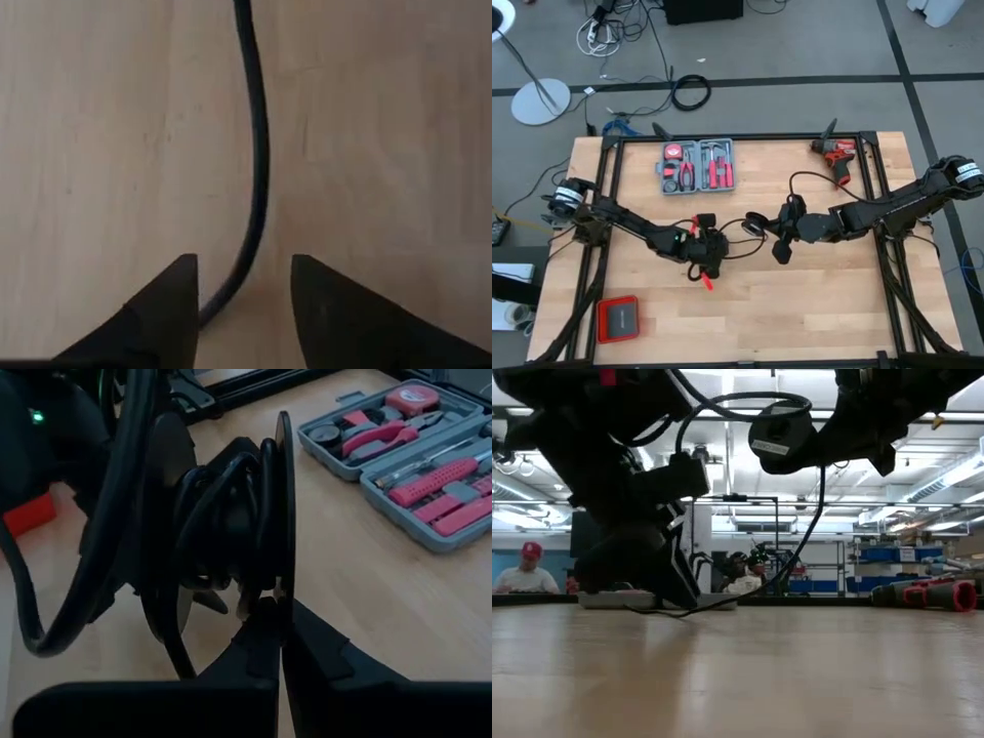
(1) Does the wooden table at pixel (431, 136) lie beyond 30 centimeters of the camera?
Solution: no
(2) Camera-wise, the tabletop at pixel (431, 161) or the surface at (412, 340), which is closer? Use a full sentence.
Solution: Weighing the tabletop at pixel (431, 161) against the surface at (412, 340) for camera distance, the nearer is the surface at (412, 340).
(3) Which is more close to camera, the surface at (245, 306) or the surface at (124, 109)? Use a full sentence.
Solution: For the surface at (245, 306) versus the surface at (124, 109), closer to the camera is the surface at (245, 306).
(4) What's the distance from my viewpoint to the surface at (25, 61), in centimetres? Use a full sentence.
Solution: The z-distance from the camera to the surface at (25, 61) is 19.5 centimeters.
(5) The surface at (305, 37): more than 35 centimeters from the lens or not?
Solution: no
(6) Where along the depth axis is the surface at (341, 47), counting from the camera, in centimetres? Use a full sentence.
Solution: The surface at (341, 47) appears at a camera distance of 14.1 centimeters.
